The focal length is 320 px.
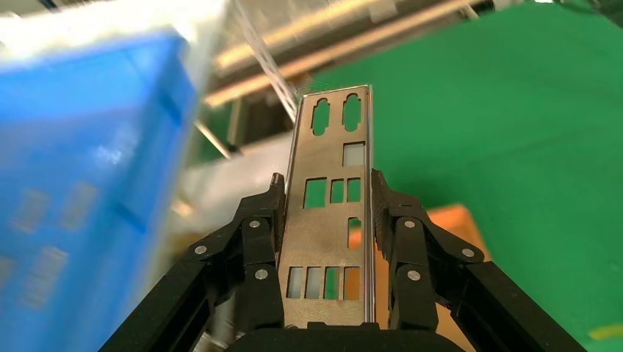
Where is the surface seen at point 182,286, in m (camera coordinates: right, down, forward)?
(-0.037, 0.030, 0.090)

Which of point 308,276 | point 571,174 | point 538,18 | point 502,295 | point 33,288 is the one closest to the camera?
point 502,295

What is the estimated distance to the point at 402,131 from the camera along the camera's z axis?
0.551 meters

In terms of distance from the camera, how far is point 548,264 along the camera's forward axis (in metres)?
0.365

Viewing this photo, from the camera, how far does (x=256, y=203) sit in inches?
5.44

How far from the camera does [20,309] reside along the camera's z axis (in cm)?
20.3

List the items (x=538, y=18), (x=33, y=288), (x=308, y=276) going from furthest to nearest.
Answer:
(x=538, y=18) > (x=33, y=288) > (x=308, y=276)

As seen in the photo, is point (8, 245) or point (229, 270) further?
point (8, 245)

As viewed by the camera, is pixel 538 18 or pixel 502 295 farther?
pixel 538 18

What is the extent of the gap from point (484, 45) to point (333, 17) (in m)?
0.471

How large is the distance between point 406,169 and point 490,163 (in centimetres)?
11.8

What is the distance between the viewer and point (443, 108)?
54.6 cm

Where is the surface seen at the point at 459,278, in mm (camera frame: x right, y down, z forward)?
(47, 32, 102)

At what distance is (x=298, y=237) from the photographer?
0.149 metres

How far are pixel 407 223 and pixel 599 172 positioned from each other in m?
0.433

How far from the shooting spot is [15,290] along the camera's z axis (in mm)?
212

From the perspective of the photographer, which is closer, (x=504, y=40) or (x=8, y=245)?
(x=8, y=245)

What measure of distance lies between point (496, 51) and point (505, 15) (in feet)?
0.353

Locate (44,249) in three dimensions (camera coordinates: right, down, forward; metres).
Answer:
(-0.195, 0.051, 0.231)

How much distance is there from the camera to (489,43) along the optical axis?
59.1 cm

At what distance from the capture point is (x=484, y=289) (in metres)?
0.090

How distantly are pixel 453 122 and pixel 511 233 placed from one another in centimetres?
20.6

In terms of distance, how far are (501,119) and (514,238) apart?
199mm
